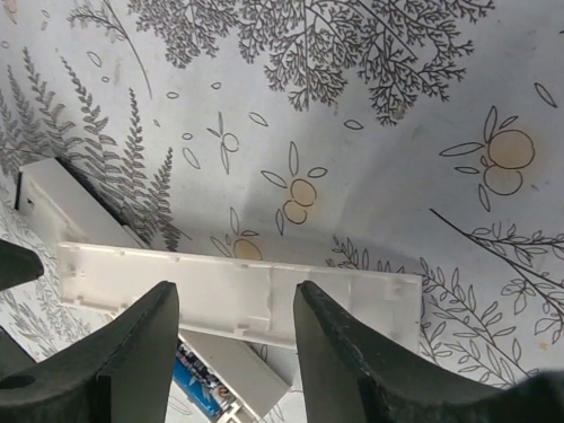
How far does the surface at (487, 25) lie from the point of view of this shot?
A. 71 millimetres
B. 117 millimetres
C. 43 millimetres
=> B.
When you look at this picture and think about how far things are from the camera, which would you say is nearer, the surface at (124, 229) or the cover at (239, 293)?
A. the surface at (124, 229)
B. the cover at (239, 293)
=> B.
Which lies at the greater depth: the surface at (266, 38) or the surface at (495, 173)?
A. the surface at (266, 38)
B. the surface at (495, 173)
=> A.
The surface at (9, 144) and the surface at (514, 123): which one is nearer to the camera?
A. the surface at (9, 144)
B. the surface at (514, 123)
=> B.
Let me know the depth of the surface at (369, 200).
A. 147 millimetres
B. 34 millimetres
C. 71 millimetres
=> A.
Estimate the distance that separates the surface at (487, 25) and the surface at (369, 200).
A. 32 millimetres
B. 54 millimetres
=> B.
